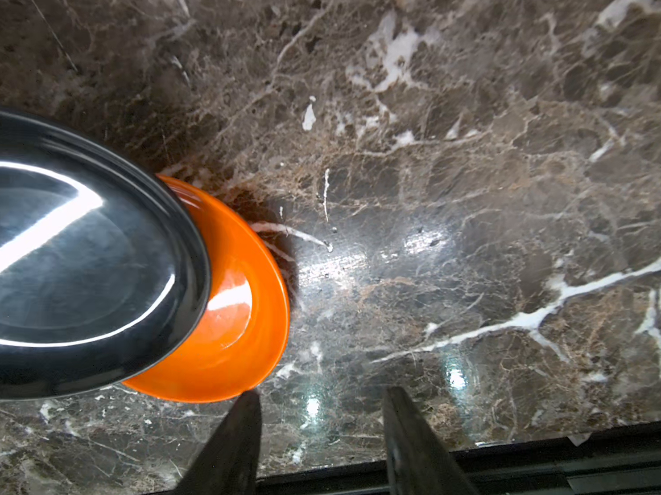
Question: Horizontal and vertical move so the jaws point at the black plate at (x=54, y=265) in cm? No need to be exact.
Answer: 13 cm to the left / 1 cm up.

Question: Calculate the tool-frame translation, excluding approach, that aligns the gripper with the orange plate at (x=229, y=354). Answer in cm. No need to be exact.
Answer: 6 cm to the left / 7 cm down.

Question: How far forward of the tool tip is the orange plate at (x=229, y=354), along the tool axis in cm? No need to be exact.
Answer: Roughly 9 cm.

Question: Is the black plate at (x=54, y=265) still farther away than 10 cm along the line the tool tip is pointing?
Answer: Nope.

